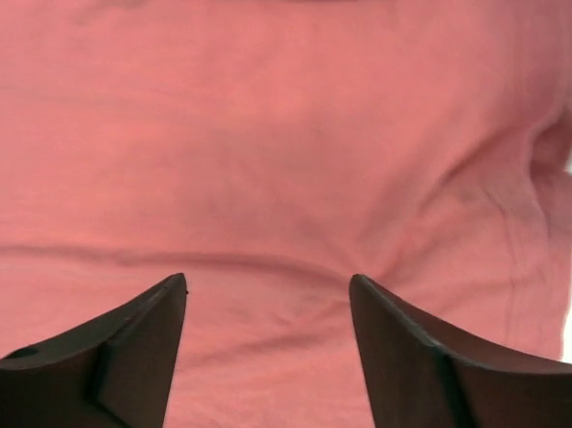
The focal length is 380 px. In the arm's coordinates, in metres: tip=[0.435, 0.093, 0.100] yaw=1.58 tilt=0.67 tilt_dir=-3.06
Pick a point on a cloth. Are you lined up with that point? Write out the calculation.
Cloth: pixel (270, 149)
Going straight down, the gripper lands at: (277, 236)
Gap right in the picture ≈ -0.004 m
Gap up in the picture ≈ 0.053 m
Picture right, in the arm's axes = (cos(yaw), sin(yaw)) = (cos(1.58), sin(1.58)) = (-0.009, 1.000)
Picture up, in the arm's axes = (-sin(yaw), cos(yaw)) = (-1.000, -0.009)
Move = gap right · picture right + gap up · picture up = -0.004 · (-0.009, 1.000) + 0.053 · (-1.000, -0.009) = (-0.053, -0.004) m
Target = tip + move = (0.435, 0.093) + (-0.053, -0.004) = (0.382, 0.089) m
Distance to move = √((-0.053)² + (-0.004)²) = 0.053 m
Lined up (within 0.02 m)? 0.053 ≥ 0.02, so no
